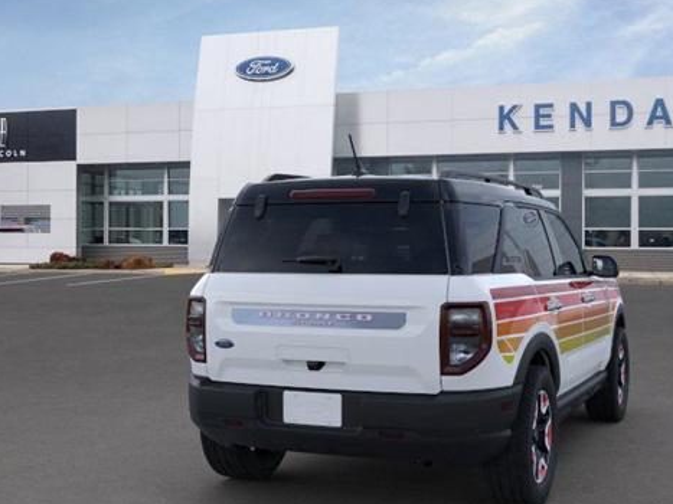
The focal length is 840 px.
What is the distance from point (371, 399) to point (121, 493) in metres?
1.82

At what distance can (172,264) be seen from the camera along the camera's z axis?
3344 cm

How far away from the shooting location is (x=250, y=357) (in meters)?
4.57

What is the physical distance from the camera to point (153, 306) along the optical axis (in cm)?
1743

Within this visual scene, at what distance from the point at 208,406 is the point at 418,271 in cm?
138

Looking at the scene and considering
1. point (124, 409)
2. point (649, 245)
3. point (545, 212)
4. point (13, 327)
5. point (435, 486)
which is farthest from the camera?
point (649, 245)

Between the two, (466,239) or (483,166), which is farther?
(483,166)

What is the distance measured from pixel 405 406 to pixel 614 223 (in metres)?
26.6

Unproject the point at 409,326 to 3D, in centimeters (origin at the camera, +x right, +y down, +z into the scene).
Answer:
(37, 37, 422)

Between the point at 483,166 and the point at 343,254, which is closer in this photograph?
the point at 343,254

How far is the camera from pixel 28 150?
35750mm

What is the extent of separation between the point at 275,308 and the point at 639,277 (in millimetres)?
22549

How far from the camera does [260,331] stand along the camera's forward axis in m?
4.55

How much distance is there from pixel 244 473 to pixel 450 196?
84.7 inches

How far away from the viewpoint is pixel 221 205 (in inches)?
1264

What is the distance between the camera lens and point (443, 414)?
415 cm

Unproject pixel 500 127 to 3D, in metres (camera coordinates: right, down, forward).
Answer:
(5.76, -4.37, 29.27)

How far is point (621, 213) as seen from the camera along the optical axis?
28982 millimetres

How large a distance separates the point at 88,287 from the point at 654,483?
1986 cm

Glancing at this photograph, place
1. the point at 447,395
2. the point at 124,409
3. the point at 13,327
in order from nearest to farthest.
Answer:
1. the point at 447,395
2. the point at 124,409
3. the point at 13,327

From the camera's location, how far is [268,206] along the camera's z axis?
4877 millimetres

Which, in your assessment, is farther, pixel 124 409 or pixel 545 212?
pixel 124 409

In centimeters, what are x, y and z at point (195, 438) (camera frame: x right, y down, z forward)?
(-105, 140, 641)
